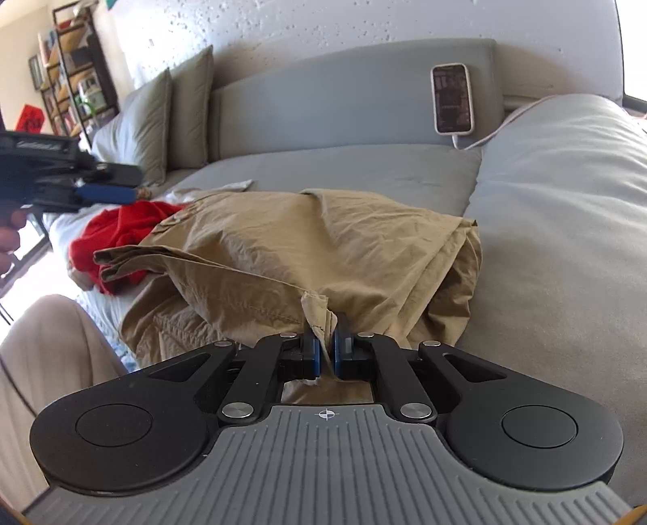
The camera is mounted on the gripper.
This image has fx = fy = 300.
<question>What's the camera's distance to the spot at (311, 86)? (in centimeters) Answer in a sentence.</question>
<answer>The spot at (311, 86) is at a depth of 71.5 centimeters.</answer>
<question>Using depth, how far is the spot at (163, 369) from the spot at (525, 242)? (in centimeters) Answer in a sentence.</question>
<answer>The straight-line distance between the spot at (163, 369) and the spot at (525, 242) is 25.8 centimeters.</answer>
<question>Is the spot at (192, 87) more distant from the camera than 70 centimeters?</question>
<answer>yes</answer>
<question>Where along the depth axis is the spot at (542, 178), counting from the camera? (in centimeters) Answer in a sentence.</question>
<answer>The distance between the lens and the spot at (542, 178) is 26.4 centimeters.</answer>
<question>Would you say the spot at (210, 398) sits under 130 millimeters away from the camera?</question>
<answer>yes</answer>
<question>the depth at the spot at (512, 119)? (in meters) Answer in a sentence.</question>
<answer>The camera sees the spot at (512, 119) at a depth of 0.454 meters.</answer>
